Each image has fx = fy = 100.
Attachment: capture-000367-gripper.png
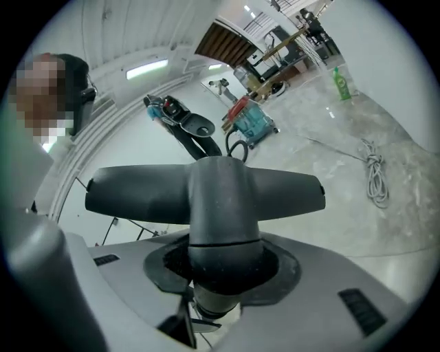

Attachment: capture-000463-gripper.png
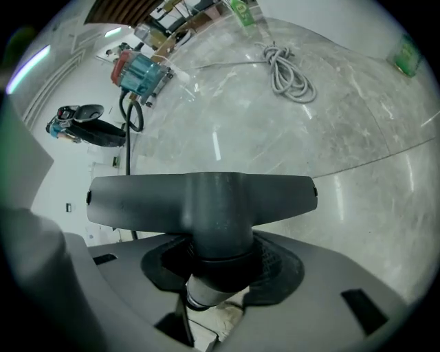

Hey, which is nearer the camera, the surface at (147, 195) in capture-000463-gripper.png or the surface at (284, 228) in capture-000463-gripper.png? The surface at (147, 195) in capture-000463-gripper.png.
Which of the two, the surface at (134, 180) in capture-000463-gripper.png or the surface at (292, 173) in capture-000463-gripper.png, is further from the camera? The surface at (292, 173) in capture-000463-gripper.png.
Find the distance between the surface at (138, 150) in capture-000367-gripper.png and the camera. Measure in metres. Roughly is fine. Approx. 2.2 meters.
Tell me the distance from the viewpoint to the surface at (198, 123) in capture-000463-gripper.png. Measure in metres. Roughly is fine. Approx. 0.3 meters.
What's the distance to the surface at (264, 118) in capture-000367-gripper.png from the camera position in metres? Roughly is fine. Approx. 0.9 meters.
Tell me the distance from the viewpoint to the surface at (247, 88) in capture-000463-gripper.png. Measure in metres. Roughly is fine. Approx. 0.2 meters.
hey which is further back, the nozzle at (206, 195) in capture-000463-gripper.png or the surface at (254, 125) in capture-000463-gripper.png The surface at (254, 125) in capture-000463-gripper.png.
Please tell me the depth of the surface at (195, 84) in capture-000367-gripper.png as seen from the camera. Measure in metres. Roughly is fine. Approx. 3.3 meters.
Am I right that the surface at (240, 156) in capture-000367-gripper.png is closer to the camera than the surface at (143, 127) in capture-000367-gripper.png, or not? Yes.
